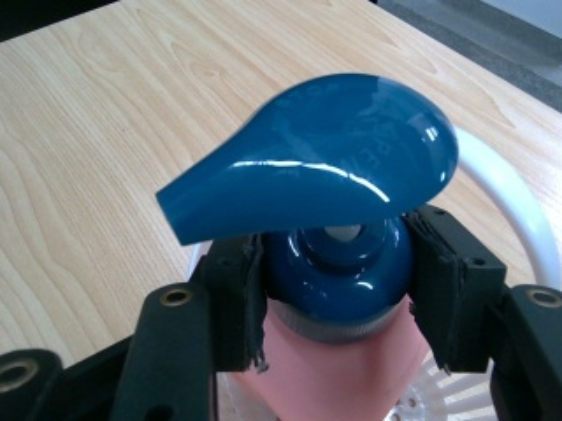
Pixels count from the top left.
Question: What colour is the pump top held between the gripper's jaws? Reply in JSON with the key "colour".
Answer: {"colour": "blue"}

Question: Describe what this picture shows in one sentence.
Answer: A black gripper holds a pink bottle by its blue pump top, above a white slotted container on a light wood-grain surface.

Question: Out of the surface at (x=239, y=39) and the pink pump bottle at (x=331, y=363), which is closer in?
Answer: the pink pump bottle at (x=331, y=363)

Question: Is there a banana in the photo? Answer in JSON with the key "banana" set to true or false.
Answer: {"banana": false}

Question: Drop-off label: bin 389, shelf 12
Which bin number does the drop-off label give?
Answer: Bin 389

